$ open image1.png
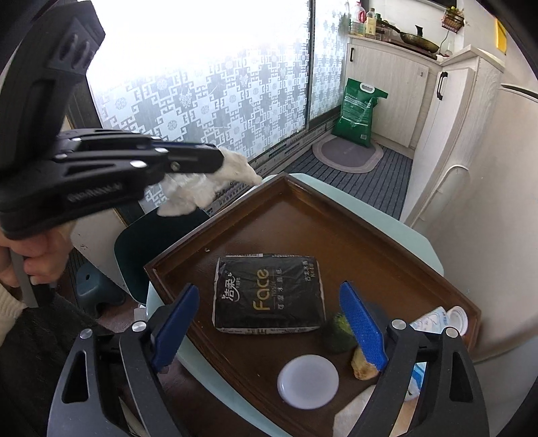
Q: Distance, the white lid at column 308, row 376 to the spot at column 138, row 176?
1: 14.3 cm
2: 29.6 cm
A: 1
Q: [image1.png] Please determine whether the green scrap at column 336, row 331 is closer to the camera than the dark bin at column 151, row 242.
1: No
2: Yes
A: 2
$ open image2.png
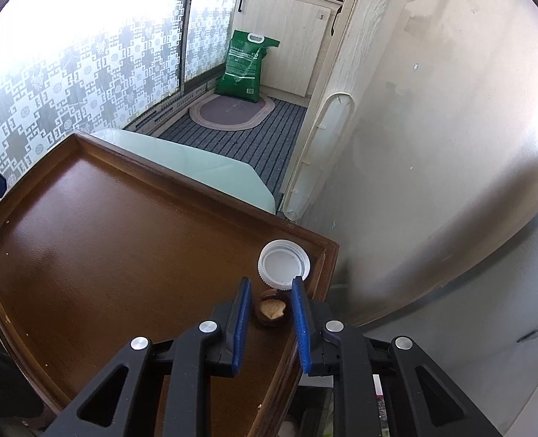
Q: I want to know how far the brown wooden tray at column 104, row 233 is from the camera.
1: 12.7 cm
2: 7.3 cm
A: 1
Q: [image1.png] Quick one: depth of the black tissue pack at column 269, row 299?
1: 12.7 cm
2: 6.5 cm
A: 1
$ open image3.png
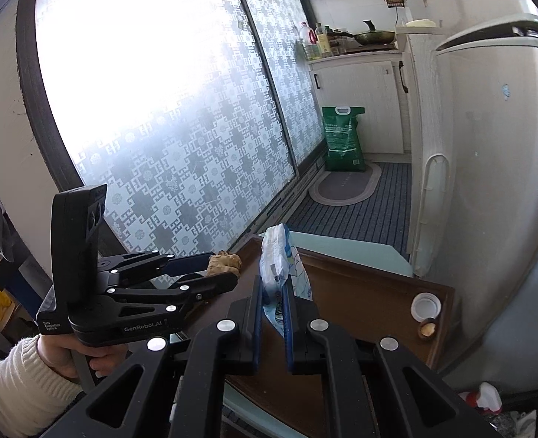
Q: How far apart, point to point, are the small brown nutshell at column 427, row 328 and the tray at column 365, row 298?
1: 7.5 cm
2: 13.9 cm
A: 1
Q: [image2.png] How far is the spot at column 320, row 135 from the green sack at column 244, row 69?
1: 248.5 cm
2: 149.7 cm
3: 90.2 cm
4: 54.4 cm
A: 3
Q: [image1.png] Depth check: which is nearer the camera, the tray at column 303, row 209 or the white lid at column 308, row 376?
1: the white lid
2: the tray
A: 1
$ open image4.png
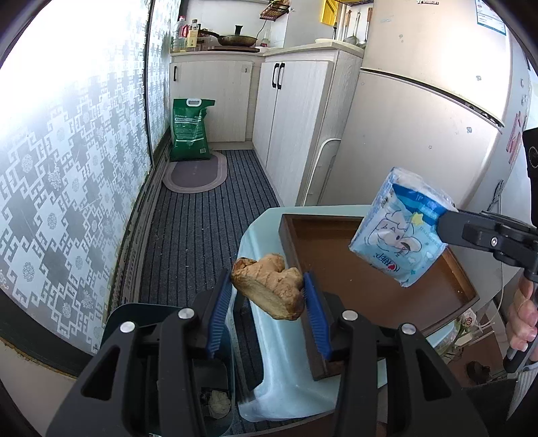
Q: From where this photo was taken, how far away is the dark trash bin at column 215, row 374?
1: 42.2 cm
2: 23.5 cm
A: 1
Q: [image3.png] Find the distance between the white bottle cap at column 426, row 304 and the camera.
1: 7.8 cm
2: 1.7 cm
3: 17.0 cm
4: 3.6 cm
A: 3
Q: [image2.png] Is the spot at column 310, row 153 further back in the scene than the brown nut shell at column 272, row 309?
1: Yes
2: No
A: 1
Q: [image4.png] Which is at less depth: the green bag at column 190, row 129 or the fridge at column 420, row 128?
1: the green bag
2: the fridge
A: 2
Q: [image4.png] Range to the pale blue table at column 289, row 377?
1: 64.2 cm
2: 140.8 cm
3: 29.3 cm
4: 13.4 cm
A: 4
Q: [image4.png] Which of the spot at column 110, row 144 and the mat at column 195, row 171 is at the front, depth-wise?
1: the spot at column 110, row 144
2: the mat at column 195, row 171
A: 1
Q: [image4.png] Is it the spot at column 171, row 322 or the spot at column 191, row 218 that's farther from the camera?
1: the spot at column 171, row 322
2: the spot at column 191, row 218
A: 2
